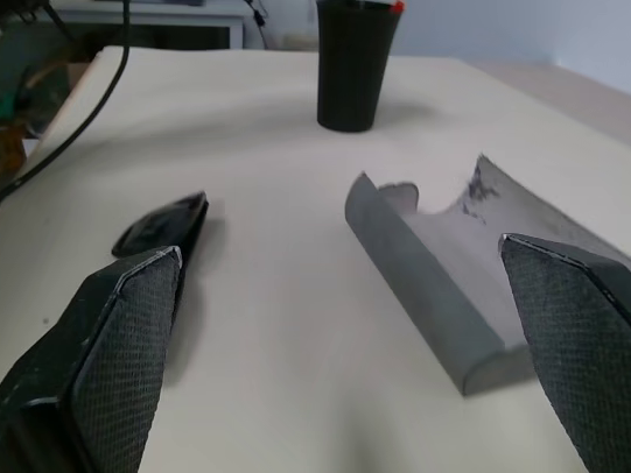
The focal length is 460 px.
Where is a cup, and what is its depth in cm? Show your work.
Location: (352, 72)
Endpoints: (320, 65), (385, 65)
Span in the image = 385 − 320 = 65 px
True span ≈ 6.2 cm
Distance = focal length × true span ÷ span in the image = 460 × 6.2 ÷ 65 = 43.9 cm
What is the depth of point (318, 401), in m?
0.200
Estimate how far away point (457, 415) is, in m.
0.197
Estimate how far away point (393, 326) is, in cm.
24.1
